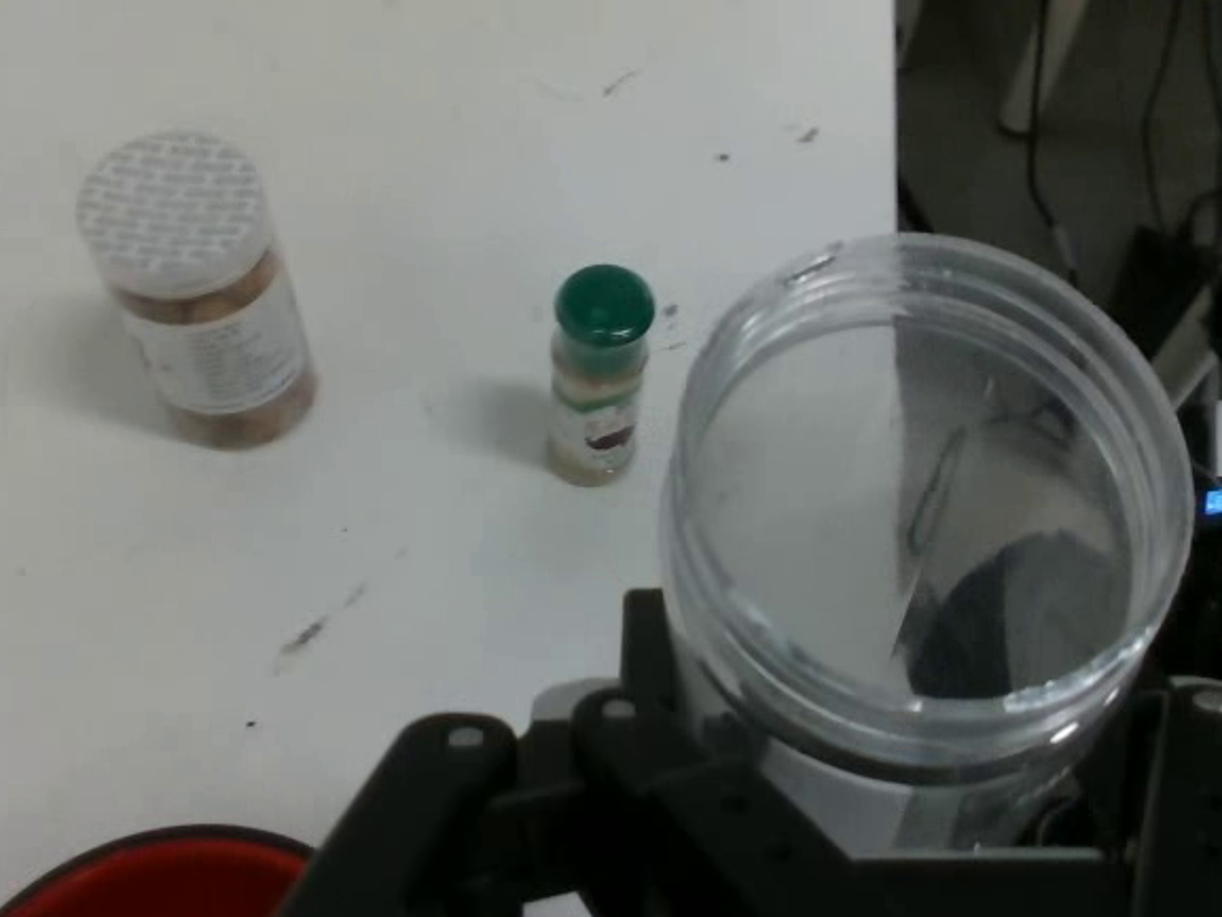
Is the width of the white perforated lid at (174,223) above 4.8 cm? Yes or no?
Yes
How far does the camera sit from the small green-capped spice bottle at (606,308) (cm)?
46.4 cm
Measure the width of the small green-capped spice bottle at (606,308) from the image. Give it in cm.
3.3 cm
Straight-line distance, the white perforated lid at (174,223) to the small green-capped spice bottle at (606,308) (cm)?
15.2 cm
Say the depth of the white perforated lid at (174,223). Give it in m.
0.446 m
